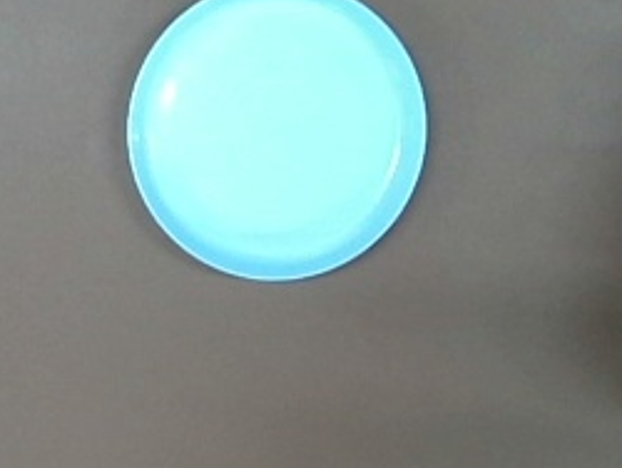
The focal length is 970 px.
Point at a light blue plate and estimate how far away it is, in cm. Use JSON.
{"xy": [274, 108], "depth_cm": 60.9}
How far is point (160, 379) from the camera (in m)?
0.647
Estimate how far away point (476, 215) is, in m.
0.623
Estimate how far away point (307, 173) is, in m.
0.615
